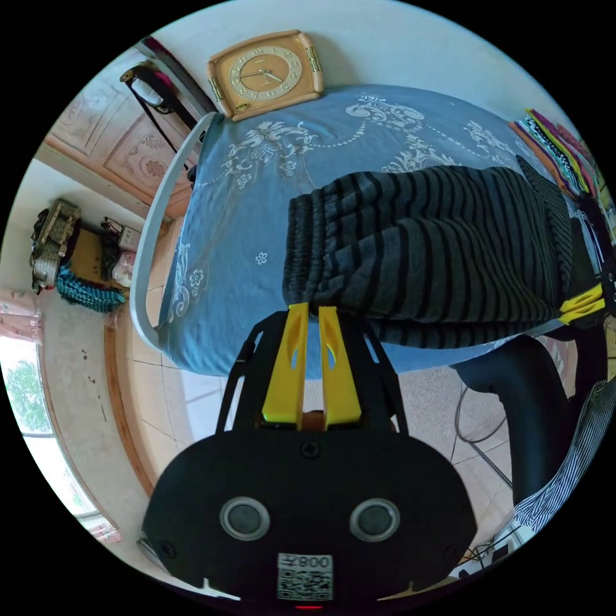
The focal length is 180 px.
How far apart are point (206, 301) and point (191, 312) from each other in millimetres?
49

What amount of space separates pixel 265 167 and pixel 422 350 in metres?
0.559

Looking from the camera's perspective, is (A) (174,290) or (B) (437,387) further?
(B) (437,387)

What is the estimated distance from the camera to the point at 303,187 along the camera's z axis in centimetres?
34.6

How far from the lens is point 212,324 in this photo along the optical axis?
34.3 cm

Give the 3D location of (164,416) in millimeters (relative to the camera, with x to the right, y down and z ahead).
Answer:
(-1318, 943, 1149)

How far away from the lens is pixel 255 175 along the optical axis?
0.384 metres

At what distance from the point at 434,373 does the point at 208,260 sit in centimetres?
106.9

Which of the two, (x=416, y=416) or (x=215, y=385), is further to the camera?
(x=215, y=385)

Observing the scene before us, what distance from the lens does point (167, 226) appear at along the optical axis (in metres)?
1.375

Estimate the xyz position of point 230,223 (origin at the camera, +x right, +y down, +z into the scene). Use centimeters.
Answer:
(-18.9, -21.1, 37.5)

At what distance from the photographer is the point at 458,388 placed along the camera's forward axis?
2.386 feet

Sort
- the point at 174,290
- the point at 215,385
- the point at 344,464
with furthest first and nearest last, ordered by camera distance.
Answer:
the point at 215,385, the point at 174,290, the point at 344,464

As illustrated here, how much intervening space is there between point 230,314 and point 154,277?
171.1cm

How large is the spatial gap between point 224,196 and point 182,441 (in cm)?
180.9

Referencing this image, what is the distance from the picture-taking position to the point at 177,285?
382 mm

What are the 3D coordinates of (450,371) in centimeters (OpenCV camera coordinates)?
(74.7, 31.6, 75.3)

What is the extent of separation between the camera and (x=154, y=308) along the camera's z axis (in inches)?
50.37

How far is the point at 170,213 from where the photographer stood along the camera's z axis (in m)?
1.264

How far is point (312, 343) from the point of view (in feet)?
0.952

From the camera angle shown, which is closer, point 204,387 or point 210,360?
point 210,360

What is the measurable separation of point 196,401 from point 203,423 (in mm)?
181

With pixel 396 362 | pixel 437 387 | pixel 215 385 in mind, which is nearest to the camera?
pixel 396 362
